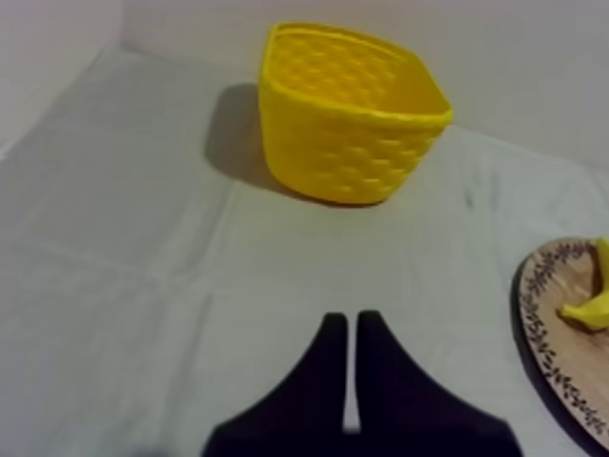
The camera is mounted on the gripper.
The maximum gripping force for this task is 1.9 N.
1. Which is at less depth: the spot at (456, 56) or the spot at (497, 292)? Answer in JSON.
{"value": "spot at (497, 292)"}
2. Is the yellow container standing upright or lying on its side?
The yellow container is standing upright.
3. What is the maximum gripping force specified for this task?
The maximum gripping force specified is 1.9 N.
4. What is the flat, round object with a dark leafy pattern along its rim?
It is a decorated plate.
5. Is the spot at (435, 280) further back in the scene than the spot at (423, 48)? Answer in JSON.
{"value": false}
6. How much distance separates the camera from the spot at (597, 434) (cm)? Answer in JSON.
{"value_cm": 29.2}
7. I want to know how far the yellow basket at (351, 116) is from the camera. Answer in cm. Answer in JSON.
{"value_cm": 38.8}
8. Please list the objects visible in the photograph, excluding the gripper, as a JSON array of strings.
["yellow basket", "patterned round plate", "banana", "white cloth"]
